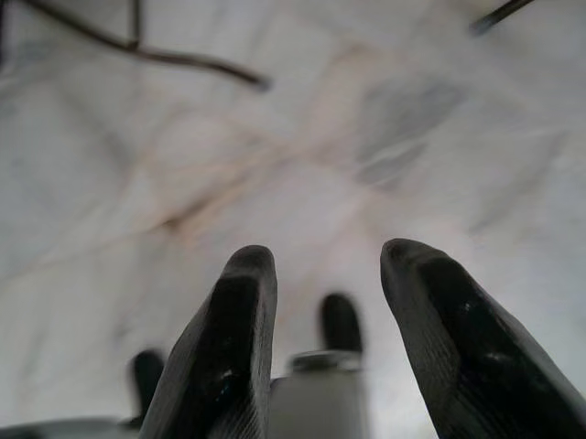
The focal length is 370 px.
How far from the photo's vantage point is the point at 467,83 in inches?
29.85

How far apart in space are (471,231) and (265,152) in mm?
403

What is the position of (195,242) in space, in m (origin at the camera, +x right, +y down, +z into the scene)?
(-0.184, 0.048, 0.705)

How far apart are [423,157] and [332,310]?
32.4cm

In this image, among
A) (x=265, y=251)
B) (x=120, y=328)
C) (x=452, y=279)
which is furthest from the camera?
(x=120, y=328)

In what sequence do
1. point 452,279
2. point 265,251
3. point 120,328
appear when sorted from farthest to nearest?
1. point 120,328
2. point 265,251
3. point 452,279

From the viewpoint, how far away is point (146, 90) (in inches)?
31.80

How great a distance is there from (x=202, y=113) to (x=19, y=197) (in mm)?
446

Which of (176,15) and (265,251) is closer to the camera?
(265,251)

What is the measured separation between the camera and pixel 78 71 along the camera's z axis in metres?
0.838

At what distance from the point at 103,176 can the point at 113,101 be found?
16.8 centimetres

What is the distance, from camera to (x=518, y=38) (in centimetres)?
78.7

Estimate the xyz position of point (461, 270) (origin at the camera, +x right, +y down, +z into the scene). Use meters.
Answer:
(0.033, 0.010, 0.073)

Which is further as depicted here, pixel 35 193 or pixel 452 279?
pixel 35 193

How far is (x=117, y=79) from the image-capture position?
82.1 centimetres

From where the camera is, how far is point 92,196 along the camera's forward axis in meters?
0.786

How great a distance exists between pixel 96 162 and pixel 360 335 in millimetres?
646

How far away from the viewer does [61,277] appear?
76.5 centimetres

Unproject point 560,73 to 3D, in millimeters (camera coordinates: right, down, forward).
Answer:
(563, -304, 774)

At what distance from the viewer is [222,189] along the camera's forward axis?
72.8 cm

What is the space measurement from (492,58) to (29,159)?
1.026 metres

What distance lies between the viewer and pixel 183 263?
698mm
